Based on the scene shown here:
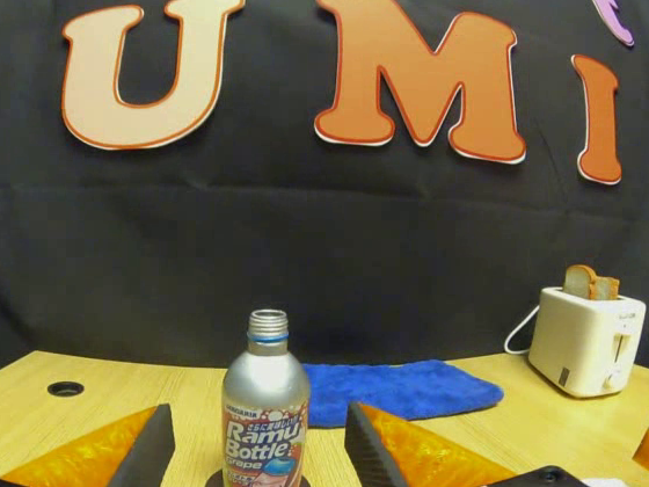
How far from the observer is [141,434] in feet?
0.362

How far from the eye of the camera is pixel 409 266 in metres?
0.562

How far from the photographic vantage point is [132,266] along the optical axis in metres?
0.483

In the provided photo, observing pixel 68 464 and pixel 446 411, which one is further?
pixel 446 411

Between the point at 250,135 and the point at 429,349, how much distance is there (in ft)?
1.577

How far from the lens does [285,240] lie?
51.8 centimetres

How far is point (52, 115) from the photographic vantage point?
0.433 metres

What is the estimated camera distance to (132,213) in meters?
0.475

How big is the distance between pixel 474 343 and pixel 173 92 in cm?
68.5

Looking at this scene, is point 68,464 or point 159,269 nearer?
point 68,464

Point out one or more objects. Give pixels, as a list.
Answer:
- silver water bottle [264,428]

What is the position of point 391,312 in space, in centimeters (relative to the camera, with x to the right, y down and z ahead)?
(10.7, 12.0, 56.6)

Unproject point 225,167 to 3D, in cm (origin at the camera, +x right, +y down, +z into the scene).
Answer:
(-13.4, -12.1, 49.1)

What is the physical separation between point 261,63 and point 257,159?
0.168 meters

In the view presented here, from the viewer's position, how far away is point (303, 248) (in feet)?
1.719

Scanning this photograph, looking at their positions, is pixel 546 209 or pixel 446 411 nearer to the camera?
pixel 446 411

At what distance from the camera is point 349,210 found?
530 mm

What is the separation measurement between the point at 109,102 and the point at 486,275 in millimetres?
683
